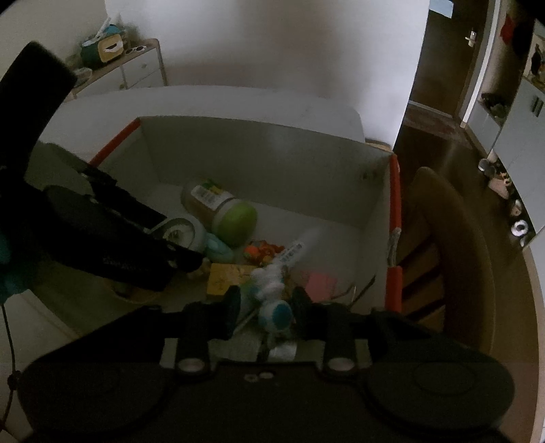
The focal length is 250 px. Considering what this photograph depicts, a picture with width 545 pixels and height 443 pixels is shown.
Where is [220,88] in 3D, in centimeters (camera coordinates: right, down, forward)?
(-10.8, -33.4, 51.5)

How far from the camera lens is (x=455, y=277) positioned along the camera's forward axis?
0.803 feet

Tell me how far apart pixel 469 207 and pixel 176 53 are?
205.8 centimetres

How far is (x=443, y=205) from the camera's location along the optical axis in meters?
0.284

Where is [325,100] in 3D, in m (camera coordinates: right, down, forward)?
(0.123, -0.280, 0.476)

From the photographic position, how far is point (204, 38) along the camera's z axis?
0.940 meters

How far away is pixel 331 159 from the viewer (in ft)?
0.722

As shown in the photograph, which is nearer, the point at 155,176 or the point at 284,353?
the point at 284,353

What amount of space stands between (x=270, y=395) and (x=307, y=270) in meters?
0.202

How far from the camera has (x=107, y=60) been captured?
2.620 feet

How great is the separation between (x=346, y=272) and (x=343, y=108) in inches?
14.64

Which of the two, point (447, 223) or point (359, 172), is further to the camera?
point (447, 223)

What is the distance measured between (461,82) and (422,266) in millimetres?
2836

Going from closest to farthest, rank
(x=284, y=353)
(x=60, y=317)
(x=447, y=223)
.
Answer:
(x=284, y=353) < (x=60, y=317) < (x=447, y=223)

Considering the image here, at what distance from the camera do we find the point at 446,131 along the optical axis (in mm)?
1897

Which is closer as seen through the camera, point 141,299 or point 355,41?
point 141,299

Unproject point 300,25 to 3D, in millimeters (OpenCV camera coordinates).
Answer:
(142, -891, 814)

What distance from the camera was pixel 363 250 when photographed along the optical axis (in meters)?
0.232

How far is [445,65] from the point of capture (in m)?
1.682

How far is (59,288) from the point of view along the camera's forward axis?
22.2 centimetres

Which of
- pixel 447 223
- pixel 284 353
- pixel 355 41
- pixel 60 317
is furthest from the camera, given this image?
pixel 355 41

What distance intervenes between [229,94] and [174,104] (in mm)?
124

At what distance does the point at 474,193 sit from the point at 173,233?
2062 mm
